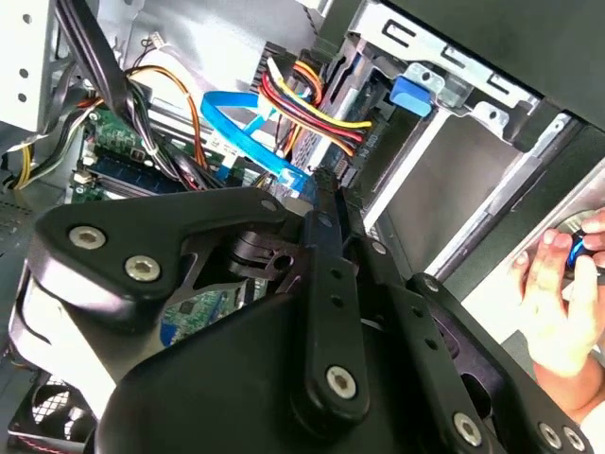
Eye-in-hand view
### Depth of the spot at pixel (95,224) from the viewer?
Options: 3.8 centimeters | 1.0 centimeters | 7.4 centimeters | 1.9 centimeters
7.4 centimeters

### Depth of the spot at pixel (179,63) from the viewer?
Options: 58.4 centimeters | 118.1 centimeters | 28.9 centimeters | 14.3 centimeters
28.9 centimeters

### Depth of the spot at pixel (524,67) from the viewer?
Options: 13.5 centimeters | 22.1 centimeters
13.5 centimeters

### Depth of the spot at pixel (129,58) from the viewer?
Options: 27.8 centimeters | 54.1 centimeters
27.8 centimeters

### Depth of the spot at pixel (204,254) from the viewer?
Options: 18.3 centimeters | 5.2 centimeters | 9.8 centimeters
9.8 centimeters

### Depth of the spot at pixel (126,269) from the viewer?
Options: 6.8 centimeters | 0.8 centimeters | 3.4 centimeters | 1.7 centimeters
6.8 centimeters

